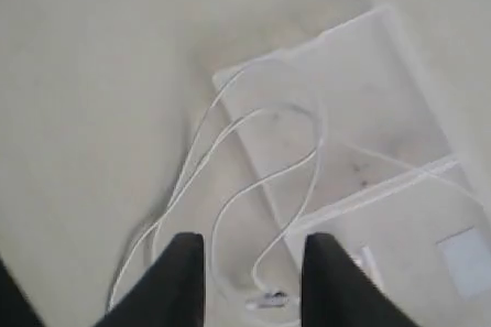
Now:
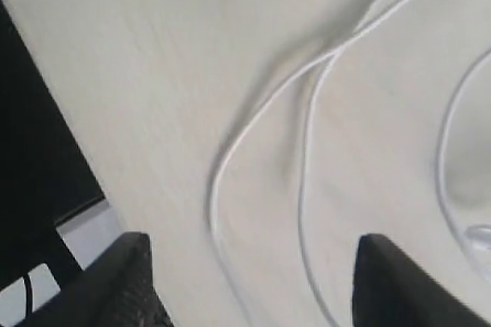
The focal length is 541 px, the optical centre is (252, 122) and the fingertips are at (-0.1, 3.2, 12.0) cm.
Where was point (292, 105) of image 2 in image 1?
[143, 254]
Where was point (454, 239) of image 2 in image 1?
[237, 308]
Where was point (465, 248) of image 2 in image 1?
[244, 311]
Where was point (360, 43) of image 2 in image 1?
[171, 213]
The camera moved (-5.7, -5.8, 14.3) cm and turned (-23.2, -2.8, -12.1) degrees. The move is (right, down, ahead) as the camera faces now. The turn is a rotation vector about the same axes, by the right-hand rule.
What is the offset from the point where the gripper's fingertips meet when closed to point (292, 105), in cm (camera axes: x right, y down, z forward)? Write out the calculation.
Same point in image 1: (143, 254)
Lens distortion: small
Corrected for the turn = (143, 254) rotated by (23.2, 2.8, 12.1) degrees = (169, 10)
Shift in x = 169 − 292 = -123 px
Pixels from centre = 169 − 252 = -83 px
Depth = (focal length × move right − pixels from centre × move ahead) / shift = (541 × (-5.7) − (-83) × 14.3) / (-123) = (-3083.7 − (-1186.9)) / (-123) = -1896.8 / (-123) = 15.4 cm
Right of the camera = (x − centre x) × depth / focal length = (292 − 252) × 15.4 / 541 = 1.1 cm
Down from the camera = (y − centre y) × depth / focal length = (105 − 122) × 15.4 / 541 = -0.5 cm
Offset = (right, down, depth) − fingertips = (1.1, -0.5, 15.4) − (-0.1, 3.2, 12.0) = (1.2, -3.7, 3.4) cm
Between the fingers? no
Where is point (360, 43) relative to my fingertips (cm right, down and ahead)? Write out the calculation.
Same point in image 1: (171, 213)
Lens distortion: small
Corrected for the turn = (171, 213) rotated by (23.2, 2.8, 12.1) degrees = (203, -24)
Shift in x = 203 − 360 = -157 px
Pixels from centre = 203 − 252 = -49 px
Depth = (focal length × move right − pixels from centre × move ahead) / shift = (541 × (-5.7) − (-49) × 14.3) / (-157) = (-3083.7 − (-700.7)) / (-157) = -2383 / (-157) = 15.2 cm
Right of the camera = (x − centre x) × depth / focal length = (360 − 252) × 15.2 / 541 = 3.0 cm
Down from the camera = (y − centre y) × depth / focal length = (43 − 122) × 15.2 / 541 = -2.2 cm
Offset = (right, down, depth) − fingertips = (3.0, -2.2, 15.2) − (-0.1, 3.2, 12.0) = (3.1, -5.4, 3.2) cm
Between the fingers? no
